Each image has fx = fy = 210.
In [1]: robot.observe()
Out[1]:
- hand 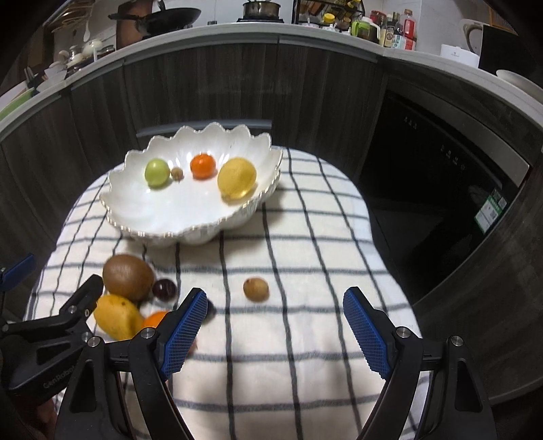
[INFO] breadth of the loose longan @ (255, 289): 2.7 cm.
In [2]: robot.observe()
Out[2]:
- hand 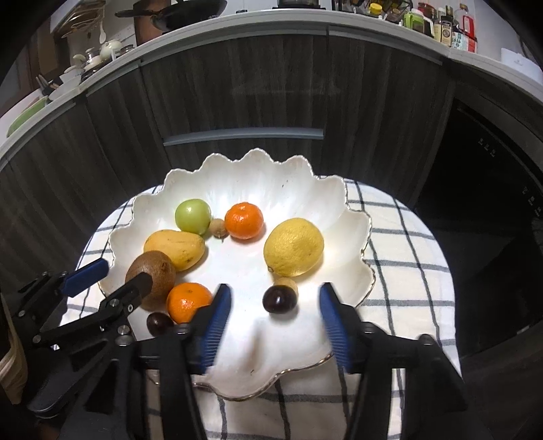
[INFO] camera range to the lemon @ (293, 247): 18.8 cm.
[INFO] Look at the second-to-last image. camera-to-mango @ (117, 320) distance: 14.6 cm.
